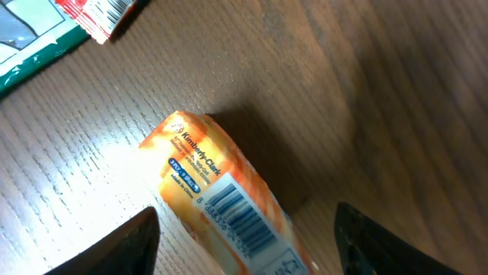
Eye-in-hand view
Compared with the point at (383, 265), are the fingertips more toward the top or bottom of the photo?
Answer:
Top.
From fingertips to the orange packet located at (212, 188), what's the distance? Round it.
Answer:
Roughly 0.02 m.
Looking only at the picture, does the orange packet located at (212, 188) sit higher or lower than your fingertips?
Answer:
Higher.
